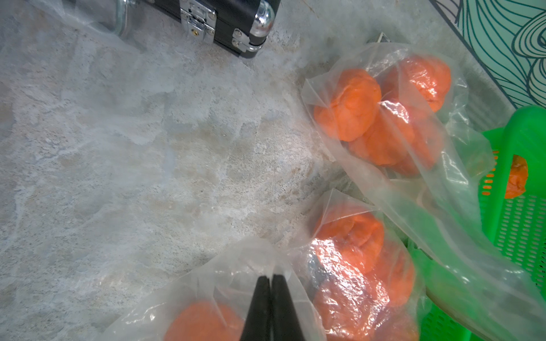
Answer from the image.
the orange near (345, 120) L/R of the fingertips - Right.
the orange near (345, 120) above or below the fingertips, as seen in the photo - Above.
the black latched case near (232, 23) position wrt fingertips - Left 0.028m / up 0.118m / forward 0.115m.
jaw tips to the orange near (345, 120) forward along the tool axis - 0.125m.
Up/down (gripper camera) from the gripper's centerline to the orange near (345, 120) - Up.
